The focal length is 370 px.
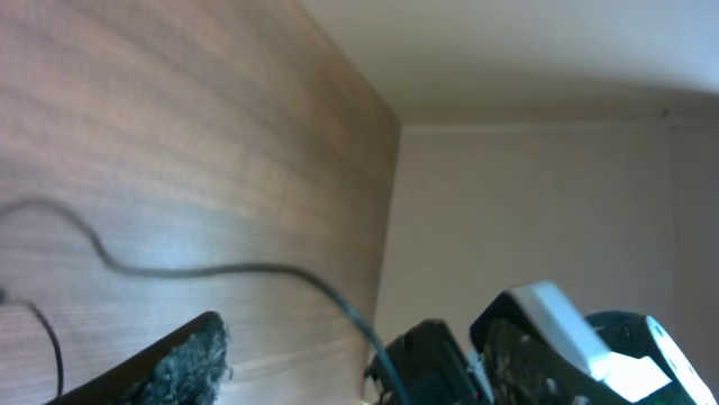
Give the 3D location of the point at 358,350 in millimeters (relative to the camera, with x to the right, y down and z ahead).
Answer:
(-3, 375, 929)

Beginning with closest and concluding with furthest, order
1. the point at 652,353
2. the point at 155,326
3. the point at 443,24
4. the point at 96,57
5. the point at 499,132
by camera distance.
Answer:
1. the point at 652,353
2. the point at 96,57
3. the point at 155,326
4. the point at 443,24
5. the point at 499,132

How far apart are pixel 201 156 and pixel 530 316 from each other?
450 millimetres

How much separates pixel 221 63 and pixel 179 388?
505mm

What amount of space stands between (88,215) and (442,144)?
33.06 inches

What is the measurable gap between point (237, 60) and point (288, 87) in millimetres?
114

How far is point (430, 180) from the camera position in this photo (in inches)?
39.73

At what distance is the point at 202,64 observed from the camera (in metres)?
0.473

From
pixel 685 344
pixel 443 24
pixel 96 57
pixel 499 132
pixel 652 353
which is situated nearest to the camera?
pixel 652 353

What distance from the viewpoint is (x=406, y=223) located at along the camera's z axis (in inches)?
40.08

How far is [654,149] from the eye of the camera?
806 mm

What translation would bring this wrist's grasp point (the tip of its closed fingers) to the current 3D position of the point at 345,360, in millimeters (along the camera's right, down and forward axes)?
(-34, 342, 776)

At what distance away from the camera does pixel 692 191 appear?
76.5 cm

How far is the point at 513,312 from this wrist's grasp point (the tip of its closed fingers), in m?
0.085

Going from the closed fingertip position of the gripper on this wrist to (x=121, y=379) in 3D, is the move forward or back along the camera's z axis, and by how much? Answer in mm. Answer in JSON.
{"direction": "back", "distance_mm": 36}

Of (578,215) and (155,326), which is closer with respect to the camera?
(155,326)

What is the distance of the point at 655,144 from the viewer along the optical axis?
2.646 ft

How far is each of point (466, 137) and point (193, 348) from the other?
98.6 centimetres

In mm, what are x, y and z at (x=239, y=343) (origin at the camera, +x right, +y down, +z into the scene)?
(-187, 218, 564)

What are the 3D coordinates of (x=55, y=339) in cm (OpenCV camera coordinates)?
(-29.4, 13.1, 34.8)

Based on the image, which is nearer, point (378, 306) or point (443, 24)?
point (443, 24)

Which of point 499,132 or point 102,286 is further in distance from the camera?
point 499,132

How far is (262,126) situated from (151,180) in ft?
0.661

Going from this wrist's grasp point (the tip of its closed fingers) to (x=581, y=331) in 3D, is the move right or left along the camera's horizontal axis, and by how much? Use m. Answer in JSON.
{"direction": "right", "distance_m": 0.084}

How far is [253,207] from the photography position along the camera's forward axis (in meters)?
0.570

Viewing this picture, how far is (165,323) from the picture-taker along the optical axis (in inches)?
17.69

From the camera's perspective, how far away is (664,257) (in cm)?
76.7
